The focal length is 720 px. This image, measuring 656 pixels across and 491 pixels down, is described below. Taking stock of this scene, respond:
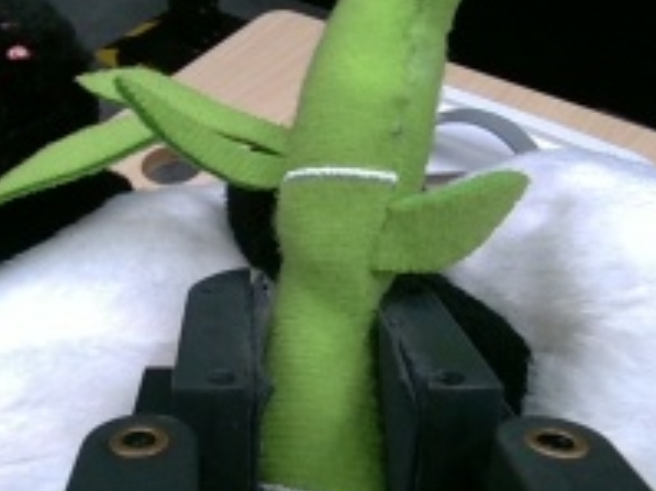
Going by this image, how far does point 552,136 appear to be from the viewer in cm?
57.8

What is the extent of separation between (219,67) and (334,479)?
615mm

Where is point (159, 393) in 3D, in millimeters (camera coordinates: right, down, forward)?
(-20, 18, 84)

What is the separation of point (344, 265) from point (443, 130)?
511mm

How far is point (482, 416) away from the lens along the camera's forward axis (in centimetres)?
7.6

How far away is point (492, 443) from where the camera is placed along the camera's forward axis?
0.237 feet

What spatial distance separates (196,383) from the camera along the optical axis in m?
0.075

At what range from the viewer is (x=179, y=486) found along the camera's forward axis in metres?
0.062

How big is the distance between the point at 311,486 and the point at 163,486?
0.028 meters

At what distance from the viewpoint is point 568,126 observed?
23.69 inches

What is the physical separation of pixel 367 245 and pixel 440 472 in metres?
0.029

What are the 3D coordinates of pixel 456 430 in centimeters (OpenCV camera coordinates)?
(1.3, 1.9, 7.6)

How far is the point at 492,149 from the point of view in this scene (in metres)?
0.568

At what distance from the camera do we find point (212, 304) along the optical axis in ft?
0.308

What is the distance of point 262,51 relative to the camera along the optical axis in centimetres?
68.4

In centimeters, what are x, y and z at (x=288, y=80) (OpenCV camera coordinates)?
(-3.7, -14.6, 64.8)
